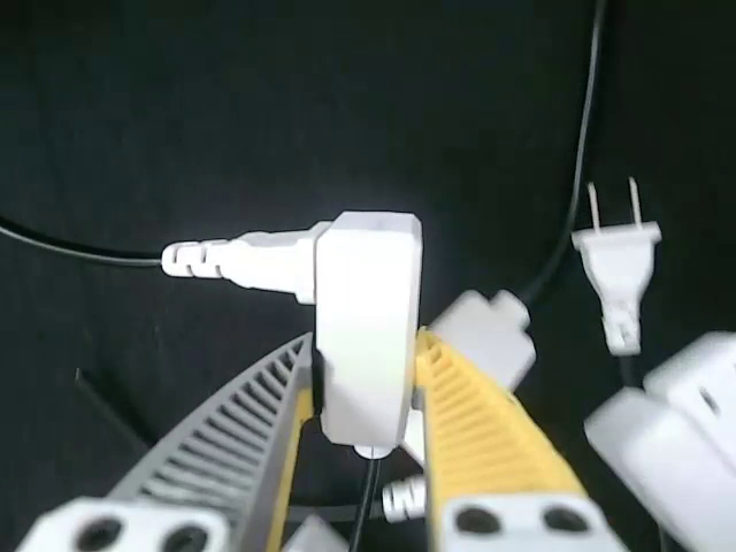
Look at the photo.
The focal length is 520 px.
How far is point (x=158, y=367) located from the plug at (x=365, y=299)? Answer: That's roughly 116 mm.
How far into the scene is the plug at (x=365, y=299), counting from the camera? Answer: Approximately 108 mm.
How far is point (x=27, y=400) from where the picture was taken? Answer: Estimated at 199 mm.
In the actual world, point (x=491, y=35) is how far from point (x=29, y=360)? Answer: Best guess: 209 mm.
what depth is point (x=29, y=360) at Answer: I'd say 200 mm.
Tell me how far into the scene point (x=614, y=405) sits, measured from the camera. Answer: That's 156 mm.
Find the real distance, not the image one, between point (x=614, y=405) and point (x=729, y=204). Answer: 76 mm or so.
